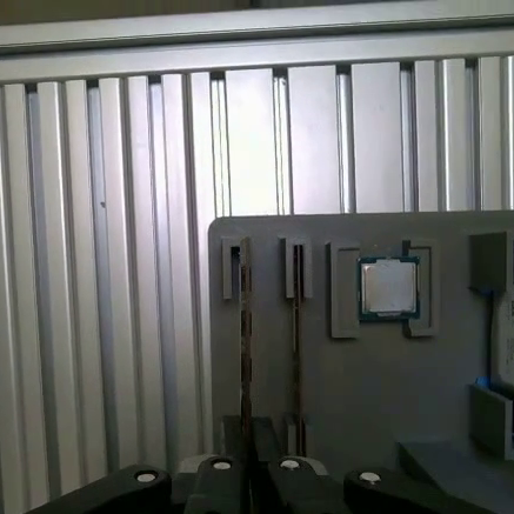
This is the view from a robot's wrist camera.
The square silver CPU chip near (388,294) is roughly 3.4 cm across.
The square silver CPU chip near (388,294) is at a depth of 27.3 cm.
